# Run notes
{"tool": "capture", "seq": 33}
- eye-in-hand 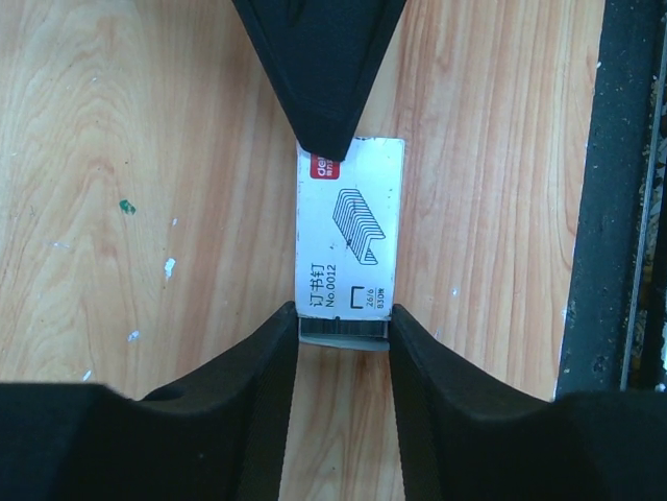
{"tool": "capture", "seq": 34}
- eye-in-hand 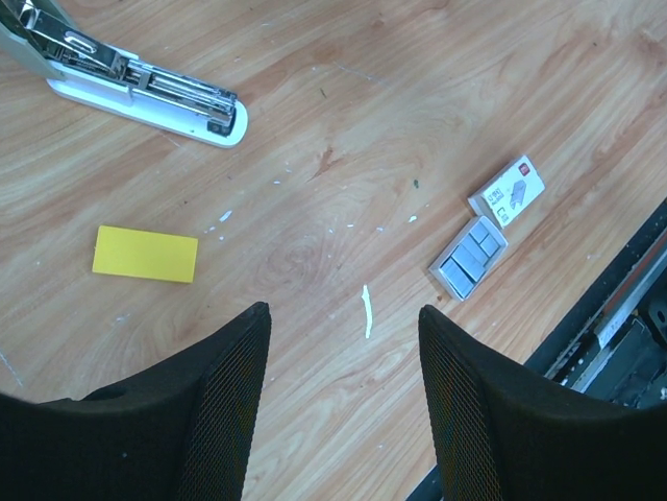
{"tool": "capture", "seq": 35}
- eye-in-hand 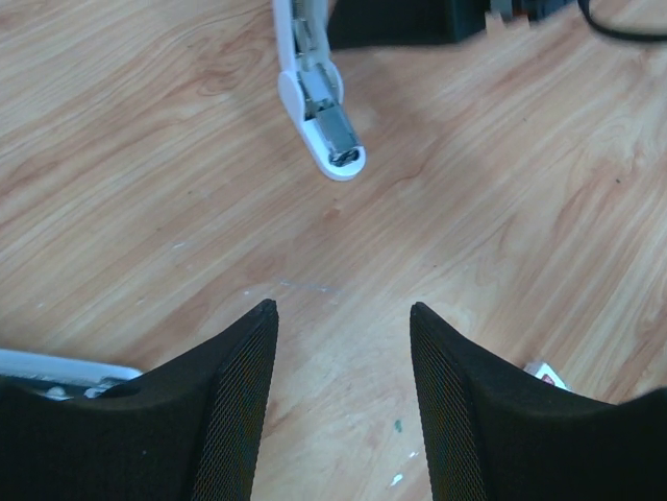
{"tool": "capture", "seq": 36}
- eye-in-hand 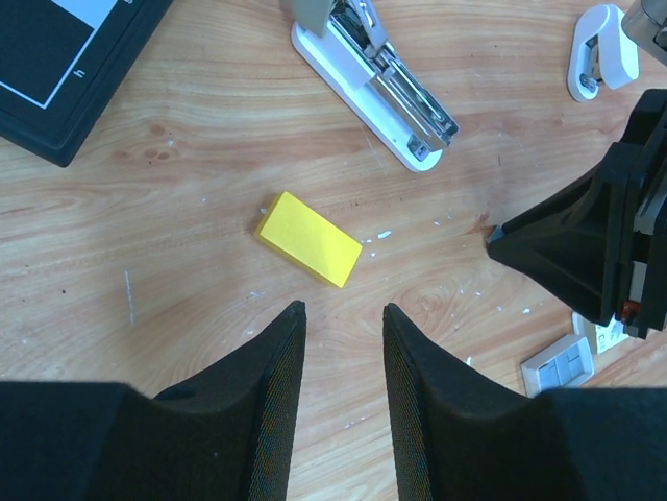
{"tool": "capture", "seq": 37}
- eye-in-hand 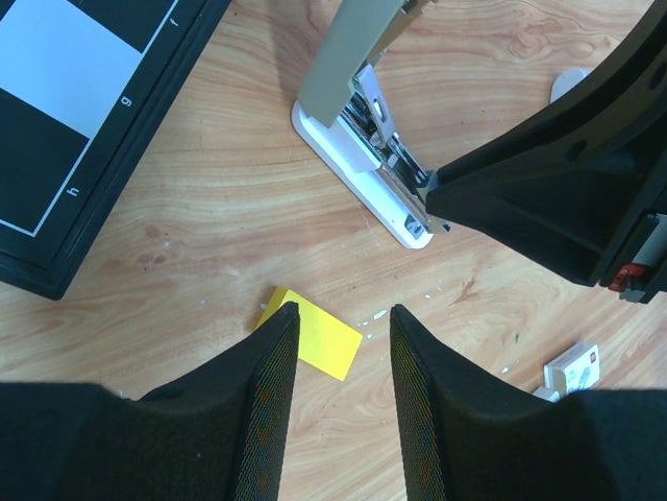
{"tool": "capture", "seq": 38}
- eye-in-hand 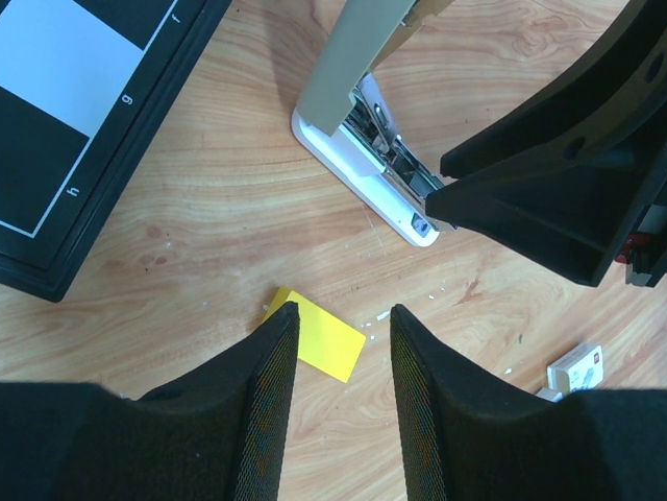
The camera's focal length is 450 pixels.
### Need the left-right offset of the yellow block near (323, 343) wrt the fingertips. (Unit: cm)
0.9 left

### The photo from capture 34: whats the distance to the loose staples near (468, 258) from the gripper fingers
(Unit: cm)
18.4

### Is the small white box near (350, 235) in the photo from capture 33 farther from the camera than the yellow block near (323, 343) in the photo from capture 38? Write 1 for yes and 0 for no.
0

